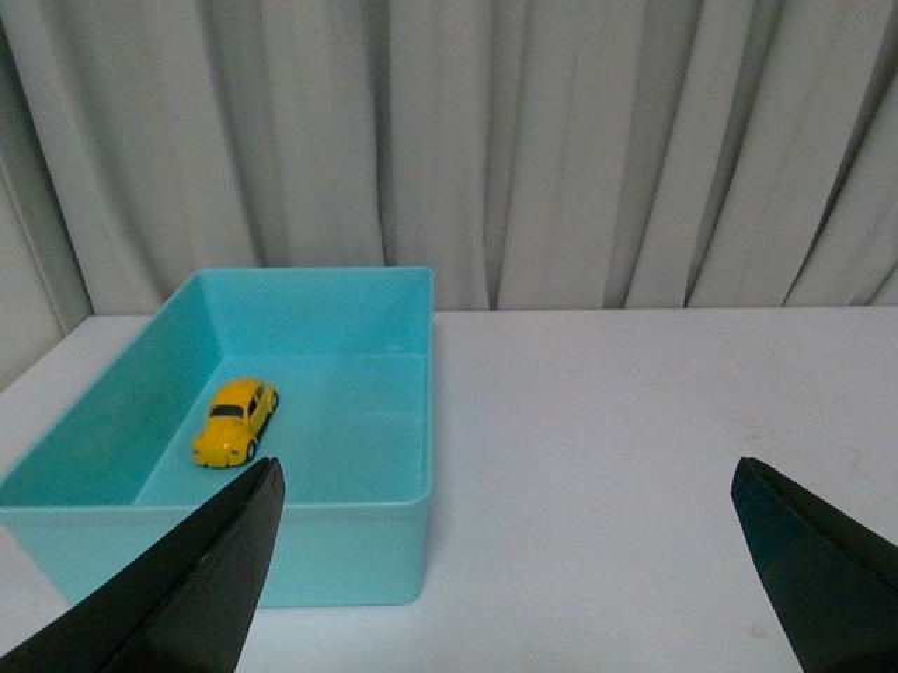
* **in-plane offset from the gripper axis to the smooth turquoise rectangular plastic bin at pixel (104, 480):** 258 millimetres to the left, 217 millimetres down
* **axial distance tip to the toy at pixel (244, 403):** 294 millimetres
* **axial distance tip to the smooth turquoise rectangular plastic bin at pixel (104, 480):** 222 millimetres
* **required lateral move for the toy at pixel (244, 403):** left
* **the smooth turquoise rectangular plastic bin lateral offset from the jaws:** 258 millimetres to the left
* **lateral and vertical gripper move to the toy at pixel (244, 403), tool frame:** 174 millimetres to the left, 200 millimetres down
